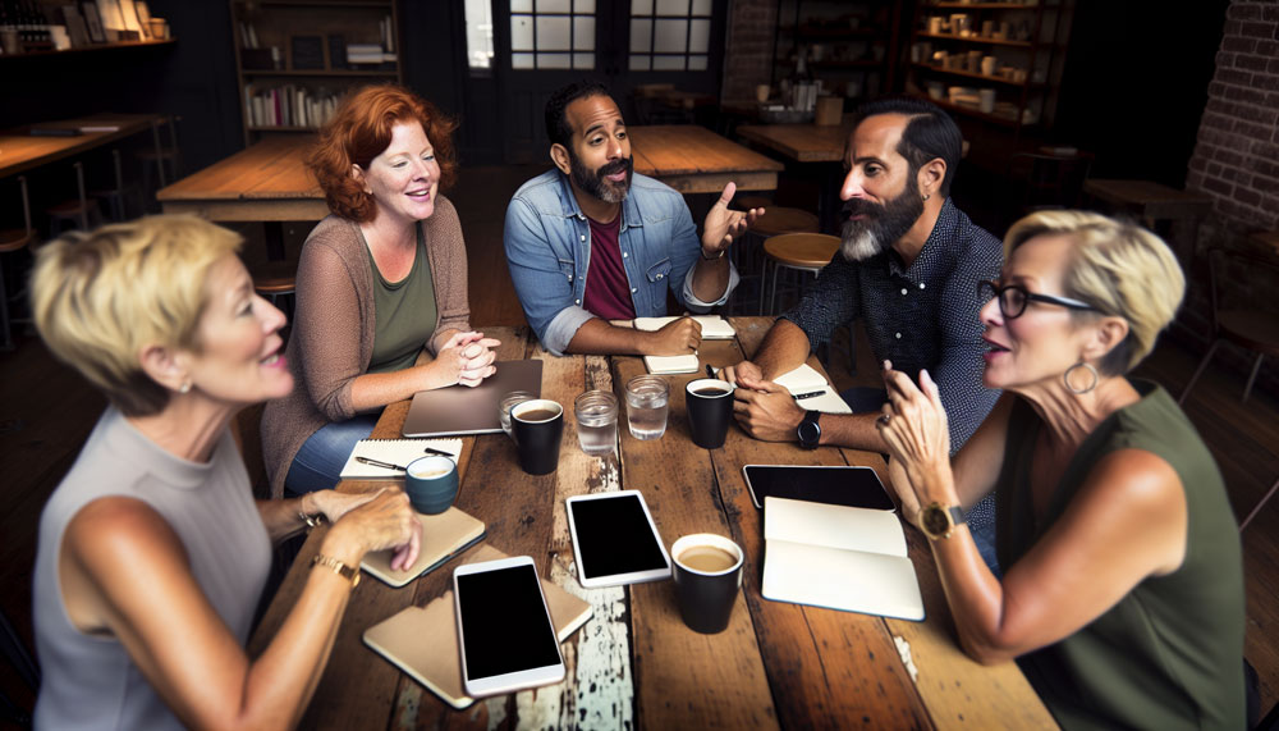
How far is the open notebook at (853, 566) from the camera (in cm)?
109.1
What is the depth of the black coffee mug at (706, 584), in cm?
95.1
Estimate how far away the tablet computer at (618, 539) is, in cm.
111.9
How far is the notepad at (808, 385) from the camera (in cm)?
166.0
